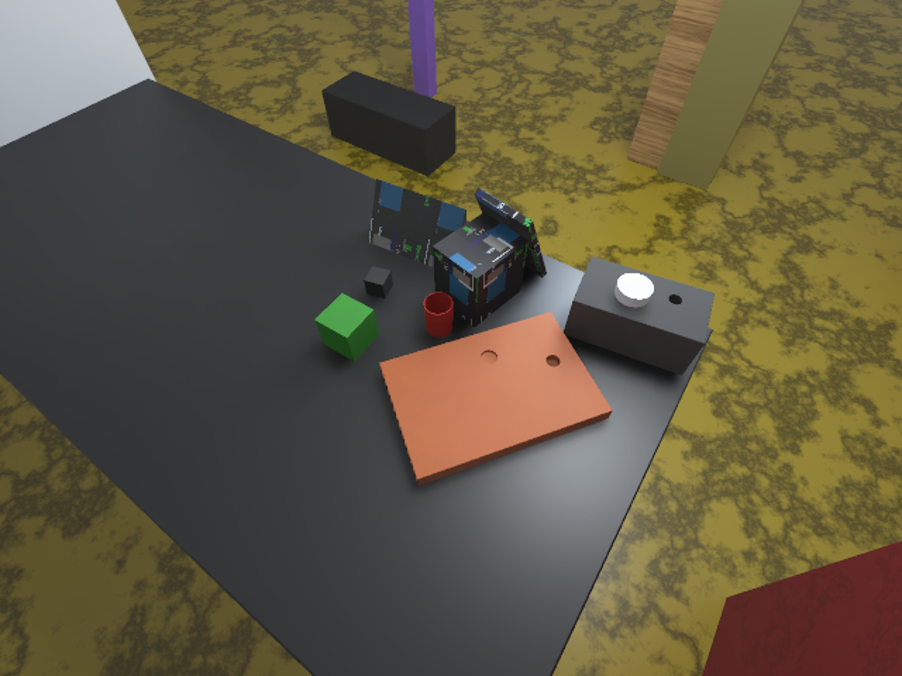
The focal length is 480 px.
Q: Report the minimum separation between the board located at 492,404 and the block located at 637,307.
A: 0.7 centimetres
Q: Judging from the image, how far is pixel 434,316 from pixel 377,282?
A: 9.8 centimetres
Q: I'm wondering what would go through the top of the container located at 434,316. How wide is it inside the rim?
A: 3.1 centimetres
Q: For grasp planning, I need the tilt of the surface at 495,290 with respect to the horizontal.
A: 90°
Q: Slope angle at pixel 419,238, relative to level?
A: 64°
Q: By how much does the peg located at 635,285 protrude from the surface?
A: 1.4 centimetres
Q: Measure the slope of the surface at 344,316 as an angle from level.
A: 0°
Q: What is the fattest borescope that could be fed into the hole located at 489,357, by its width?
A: 1.8 centimetres
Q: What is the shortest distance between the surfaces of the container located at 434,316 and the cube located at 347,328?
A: 5.5 centimetres
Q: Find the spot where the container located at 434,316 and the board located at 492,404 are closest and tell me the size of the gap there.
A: 2.1 centimetres
